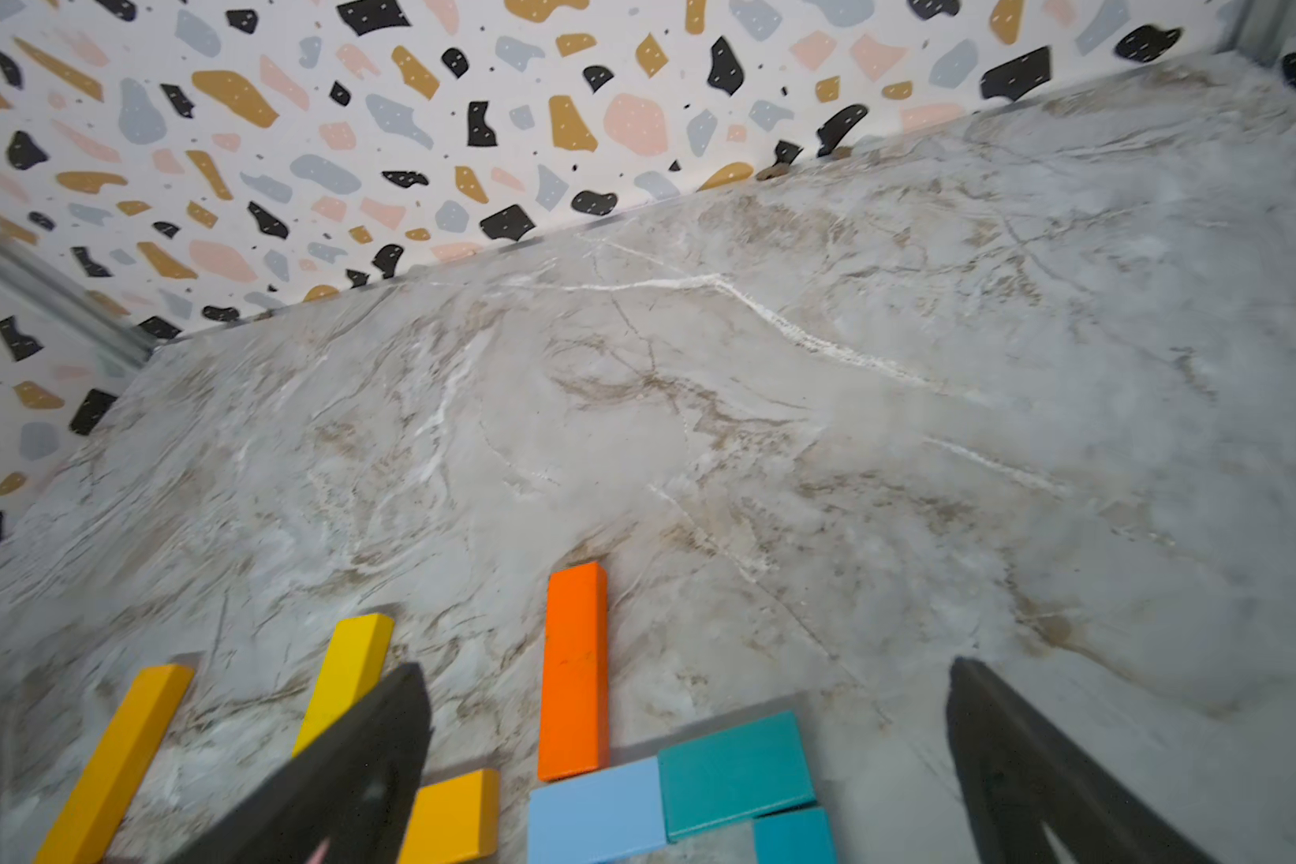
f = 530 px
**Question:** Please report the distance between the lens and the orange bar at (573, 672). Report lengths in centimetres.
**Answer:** approx. 25.6 cm

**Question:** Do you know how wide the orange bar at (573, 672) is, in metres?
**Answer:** approx. 0.033 m

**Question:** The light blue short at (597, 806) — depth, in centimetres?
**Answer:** approx. 22.1 cm

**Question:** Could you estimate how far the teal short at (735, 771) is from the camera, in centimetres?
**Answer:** approx. 21.6 cm

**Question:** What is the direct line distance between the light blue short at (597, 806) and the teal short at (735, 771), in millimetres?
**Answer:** approx. 60 mm

